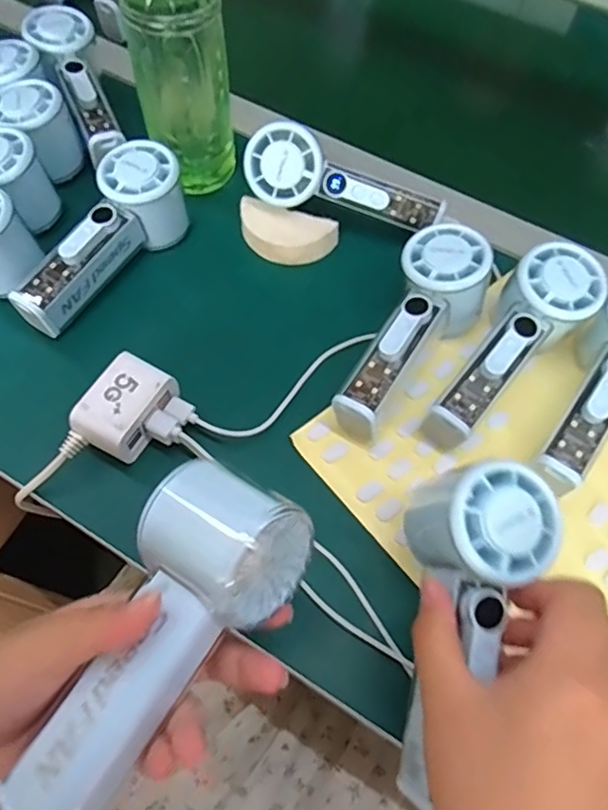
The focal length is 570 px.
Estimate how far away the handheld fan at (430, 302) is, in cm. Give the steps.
Edges: (466, 227), (365, 443)
Physical span ≈ 16.2 cm
Span in the image = √((466 − 365)² + (443 − 227)²) = 238 px
Distance from the camera = focal length × physical span / span in the image = 570 × 16.2 / 238 = 38.8 cm
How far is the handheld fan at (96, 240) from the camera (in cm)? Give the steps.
Edges: (173, 153), (47, 336)
Physical span ≈ 16.4 cm
Span in the image = √((173 − 47)² + (336 − 153)²) = 222 px
Distance from the camera = focal length × physical span / span in the image = 570 × 16.4 / 222 = 42.1 cm
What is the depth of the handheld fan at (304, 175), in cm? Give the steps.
Edges: (249, 138), (417, 231)
Physical span ≈ 14.9 cm
Span in the image = √((417 − 249)² + (231 − 138)²) = 192 px
Distance from the camera = focal length × physical span / span in the image = 570 × 14.9 / 192 = 44.2 cm
